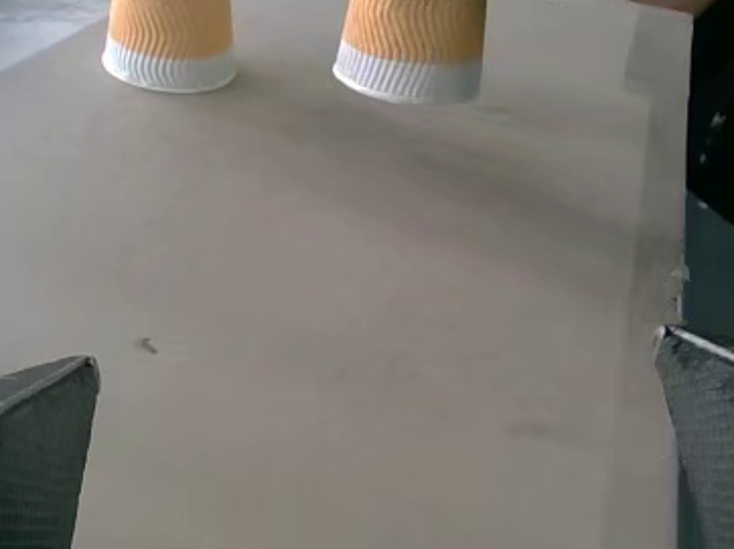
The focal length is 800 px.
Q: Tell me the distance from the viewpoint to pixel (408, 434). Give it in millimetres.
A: ~243 millimetres
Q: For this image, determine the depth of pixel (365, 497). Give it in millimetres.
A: ~219 millimetres
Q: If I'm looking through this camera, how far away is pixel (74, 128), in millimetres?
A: ~356 millimetres
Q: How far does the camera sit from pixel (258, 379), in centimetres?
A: ~24.9 centimetres
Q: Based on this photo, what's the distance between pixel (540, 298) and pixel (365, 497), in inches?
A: ~5.0 inches
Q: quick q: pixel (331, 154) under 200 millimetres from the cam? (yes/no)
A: no
